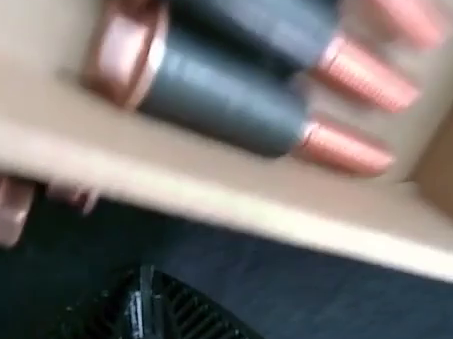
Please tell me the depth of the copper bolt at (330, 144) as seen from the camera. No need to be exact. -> Close to 0.13 m.
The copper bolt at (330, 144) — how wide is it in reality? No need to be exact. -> Probably around 0.01 m.
